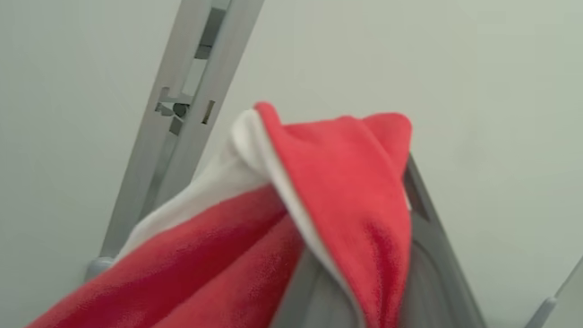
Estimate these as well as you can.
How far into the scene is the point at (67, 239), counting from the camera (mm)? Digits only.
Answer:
634
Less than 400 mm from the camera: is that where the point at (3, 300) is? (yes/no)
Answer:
no
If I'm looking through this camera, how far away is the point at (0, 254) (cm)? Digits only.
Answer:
62.1
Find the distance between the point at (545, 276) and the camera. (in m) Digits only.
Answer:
0.932
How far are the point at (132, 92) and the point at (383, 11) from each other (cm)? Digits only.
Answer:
33.5
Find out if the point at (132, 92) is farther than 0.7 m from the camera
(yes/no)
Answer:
no
